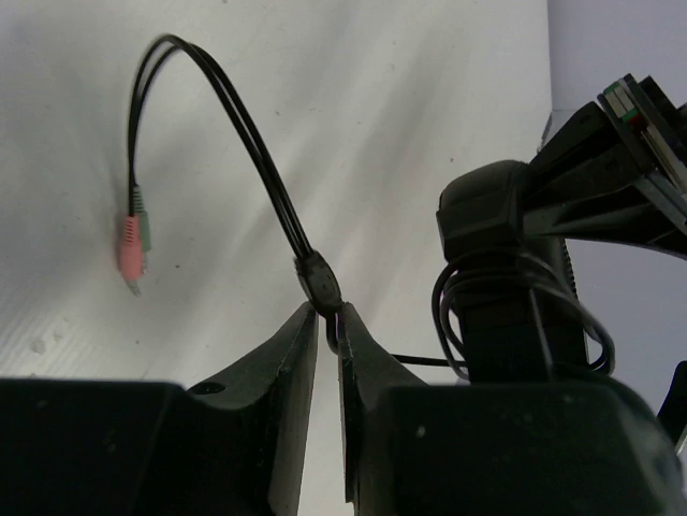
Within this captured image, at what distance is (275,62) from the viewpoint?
0.831 feet

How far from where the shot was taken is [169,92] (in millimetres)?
203

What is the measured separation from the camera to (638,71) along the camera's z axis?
0.744 m

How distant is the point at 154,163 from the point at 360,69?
18.7cm

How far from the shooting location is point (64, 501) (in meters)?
0.029

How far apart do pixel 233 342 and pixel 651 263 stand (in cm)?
69.5

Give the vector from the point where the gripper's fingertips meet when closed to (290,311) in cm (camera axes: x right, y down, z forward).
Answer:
(-3.3, 1.8, 16.1)

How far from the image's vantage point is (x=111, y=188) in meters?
0.190

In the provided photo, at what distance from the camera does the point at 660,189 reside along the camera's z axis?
18.6 cm

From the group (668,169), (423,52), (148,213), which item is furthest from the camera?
(423,52)

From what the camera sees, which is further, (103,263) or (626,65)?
(626,65)

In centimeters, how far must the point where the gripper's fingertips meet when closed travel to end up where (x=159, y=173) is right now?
12.0

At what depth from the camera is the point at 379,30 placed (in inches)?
13.03

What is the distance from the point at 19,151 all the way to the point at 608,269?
0.780 meters

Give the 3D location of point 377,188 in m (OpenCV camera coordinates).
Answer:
(0.030, -0.067, 0.374)

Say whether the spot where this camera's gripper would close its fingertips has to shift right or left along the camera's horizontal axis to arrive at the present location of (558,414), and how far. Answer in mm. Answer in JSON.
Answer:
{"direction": "right", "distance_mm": 24}

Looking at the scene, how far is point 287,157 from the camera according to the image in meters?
0.277

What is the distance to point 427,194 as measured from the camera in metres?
0.460

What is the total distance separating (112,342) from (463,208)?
6.92 inches

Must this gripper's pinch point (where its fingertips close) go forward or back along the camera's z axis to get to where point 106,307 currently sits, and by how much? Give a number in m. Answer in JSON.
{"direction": "forward", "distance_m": 0.050}

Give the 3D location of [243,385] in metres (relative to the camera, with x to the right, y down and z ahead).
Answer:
(-0.018, 0.022, 0.076)

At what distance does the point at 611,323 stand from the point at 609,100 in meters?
0.560

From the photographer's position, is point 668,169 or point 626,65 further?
point 626,65

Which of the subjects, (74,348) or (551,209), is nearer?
(74,348)

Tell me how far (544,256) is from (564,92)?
0.762m

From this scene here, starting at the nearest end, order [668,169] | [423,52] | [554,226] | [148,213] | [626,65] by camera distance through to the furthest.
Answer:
[668,169] → [148,213] → [554,226] → [423,52] → [626,65]

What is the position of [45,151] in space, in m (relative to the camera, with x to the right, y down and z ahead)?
(-0.120, -0.045, 0.167)
